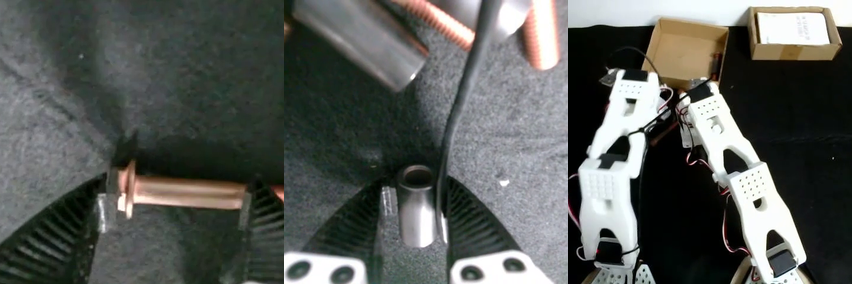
the spot at <31, 44> vs the spot at <34, 210> nearer: the spot at <31, 44>
depth reading for the copper bolt near <209, 192>: 12.9 cm
the spot at <118, 237> depth: 15.5 cm
the spot at <91, 144> camera depth: 13.3 cm
nearer the camera, the spot at <20, 64> or the spot at <251, 268>: the spot at <251, 268>
estimated depth of the spot at <64, 160>: 13.7 cm
distance the spot at <31, 44> to the spot at <20, 64>: 0.8 cm
Euclidean the copper bolt near <209, 192>–the spot at <34, 210>: 7.2 cm
